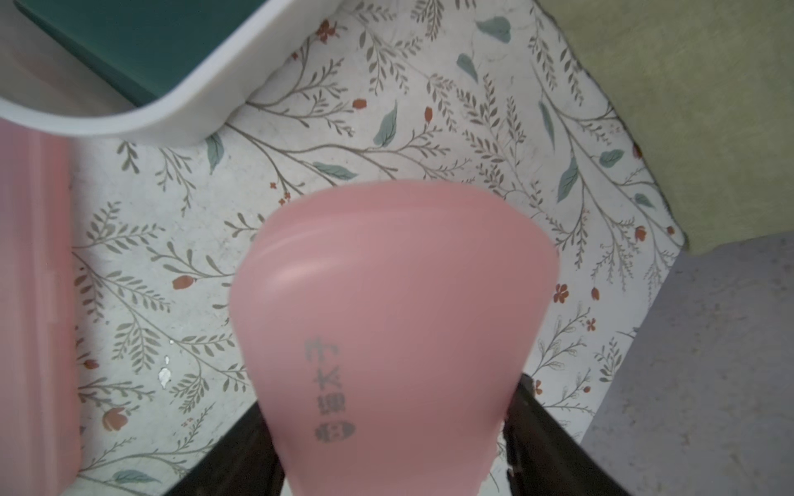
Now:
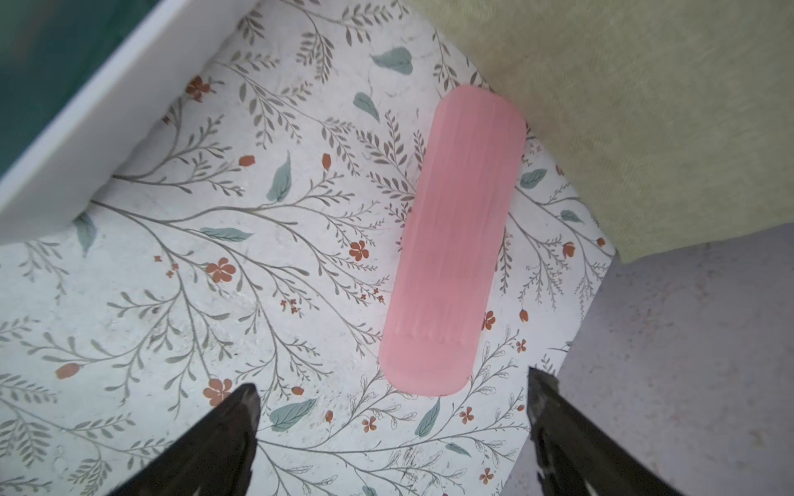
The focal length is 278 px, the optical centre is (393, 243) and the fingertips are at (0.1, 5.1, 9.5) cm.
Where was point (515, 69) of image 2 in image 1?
[619, 39]
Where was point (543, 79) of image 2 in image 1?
[650, 48]
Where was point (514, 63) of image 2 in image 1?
[620, 31]
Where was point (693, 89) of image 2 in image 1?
out of view
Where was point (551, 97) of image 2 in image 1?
[657, 65]
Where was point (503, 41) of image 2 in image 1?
[616, 8]
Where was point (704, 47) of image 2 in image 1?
out of view
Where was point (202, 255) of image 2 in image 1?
[311, 188]
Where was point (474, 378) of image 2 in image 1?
[545, 351]
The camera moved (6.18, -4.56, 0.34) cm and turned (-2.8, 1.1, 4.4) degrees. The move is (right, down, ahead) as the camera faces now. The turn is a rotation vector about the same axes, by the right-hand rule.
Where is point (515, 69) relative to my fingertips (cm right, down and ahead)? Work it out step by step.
Match in image 1: (619, 39)
Lens distortion: small
With the camera's turn undone = (619, 39) rotated by (2.8, -1.1, -4.4) degrees = (602, 3)
Parallax in x = 602 − 515 = 87 px
Pixels from centre = 602 − 393 = 209 px
Depth = (focal length × move right − pixels from centre × move ahead) / parallax = (278 × 6.18 − 209 × 0.34) / 87 = (1718.04 − 71.06) / 87 = 1646.98 / 87 = 18.9 cm
Right of the camera ≈ 8.4 cm
Down from the camera ≈ -11.0 cm
From the fingertips = (right, down, depth) − fingertips = (8.4, -11.0, 18.9) − (0.1, 5.1, 9.5) = (8.3, -16.1, 9.4) cm
Between the fingers? no
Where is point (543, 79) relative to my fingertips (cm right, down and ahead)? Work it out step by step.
Match in image 1: (650, 48)
Lens distortion: small
With the camera's turn undone = (650, 48) rotated by (2.8, -1.1, -4.4) degrees = (633, 11)
Parallax in x = 633 − 543 = 90 px
Pixels from centre = 633 − 393 = 240 px
Depth = (focal length × move right − pixels from centre × move ahead) / parallax = (278 × 6.18 − 240 × 0.34) / 90 = (1718.04 − 81.6) / 90 = 1636.44 / 90 = 18.2 cm
Right of the camera ≈ 9.8 cm
Down from the camera ≈ -10.0 cm
From the fingertips = (right, down, depth) − fingertips = (9.8, -10.0, 18.2) − (0.1, 5.1, 9.5) = (9.7, -15.1, 8.7) cm
Between the fingers? no
